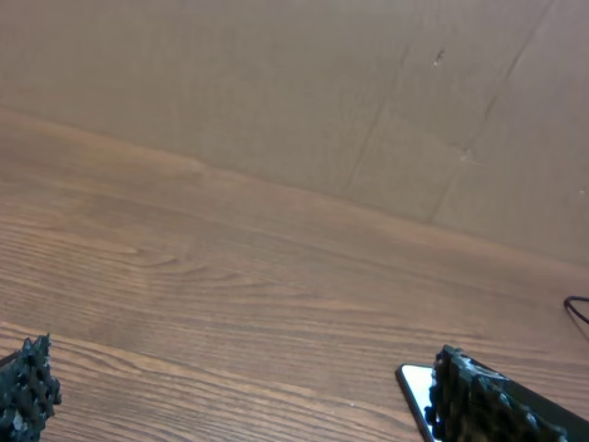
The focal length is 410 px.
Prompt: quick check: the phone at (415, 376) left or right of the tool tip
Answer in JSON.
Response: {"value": "right"}

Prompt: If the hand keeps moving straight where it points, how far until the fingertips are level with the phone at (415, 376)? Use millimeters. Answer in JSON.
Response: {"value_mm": 178}

